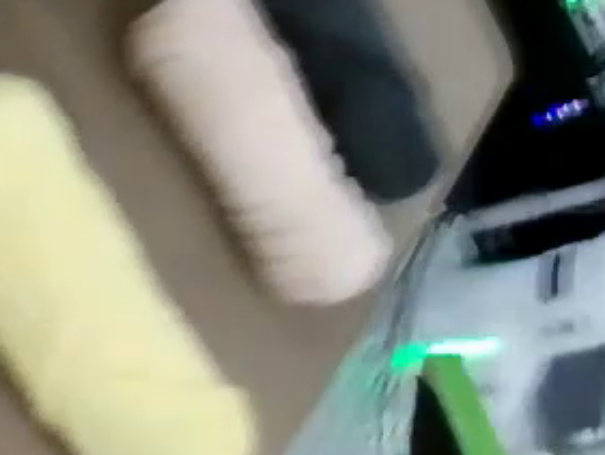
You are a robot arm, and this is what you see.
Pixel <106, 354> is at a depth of 12.9 inches.
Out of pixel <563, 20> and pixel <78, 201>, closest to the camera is pixel <78, 201>.
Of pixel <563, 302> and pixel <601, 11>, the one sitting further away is pixel <601, 11>.
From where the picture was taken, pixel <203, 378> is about 14.2 inches away.
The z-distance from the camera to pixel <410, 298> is 36.3 inches.
